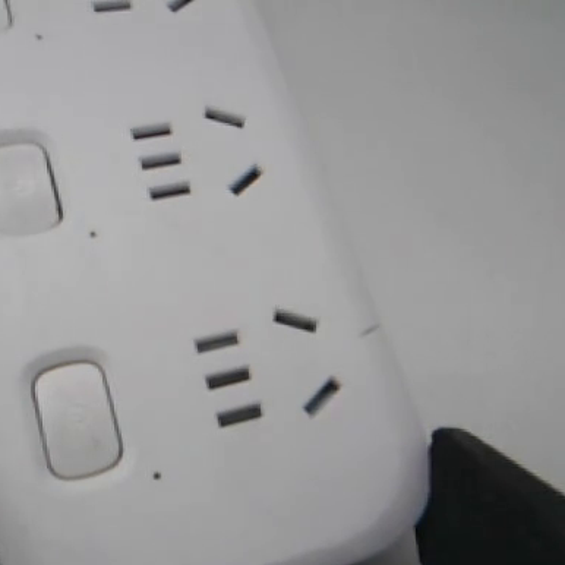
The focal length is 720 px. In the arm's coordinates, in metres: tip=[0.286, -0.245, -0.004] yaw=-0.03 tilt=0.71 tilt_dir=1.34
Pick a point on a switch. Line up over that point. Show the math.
Switch: at (75, 419)
Where the gripper would land: (209, 510)
Gap right in the image ≈ -0.022 m
Gap up in the image ≈ 0.010 m
Image right, in the arm's axes = (cos(yaw), sin(yaw)) = (cos(-0.03), sin(-0.03)) = (1.000, -0.030)
Image up, in the arm's axes = (-sin(yaw), cos(yaw)) = (0.030, 1.000)
Move = gap right × image right + gap up × image up = -0.022 × (1.000, -0.030) + 0.010 × (0.030, 1.000) = (-0.022, 0.011) m
Goal = tip + move = (0.286, -0.245) + (-0.022, 0.011) = (0.264, -0.234) m
Distance to move = √((-0.022)² + 0.011²) = 0.025 m
Already lined up (within 0.02 m)? 0.025 ≥ 0.02, so no
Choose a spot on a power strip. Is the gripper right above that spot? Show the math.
Power strip: at (171, 277)
Where the gripper would land: (209, 510)
Gap right in the image ≈ -0.010 m
Gap up in the image ≈ 0.033 m
Image right, in the arm's axes = (cos(yaw), sin(yaw)) = (cos(-0.03), sin(-0.03)) = (1.000, -0.030)
Image up, in the arm's axes = (-sin(yaw), cos(yaw)) = (0.030, 1.000)
Move = gap right × image right + gap up × image up = -0.010 × (1.000, -0.030) + 0.033 × (0.030, 1.000) = (-0.009, 0.033) m
Goal = tip + move = (0.286, -0.245) + (-0.009, 0.033) = (0.277, -0.212) m
Distance to move = √((-0.009)² + 0.033²) = 0.034 m
Lined up (within 0.02 m)? 0.034 ≥ 0.02, so no
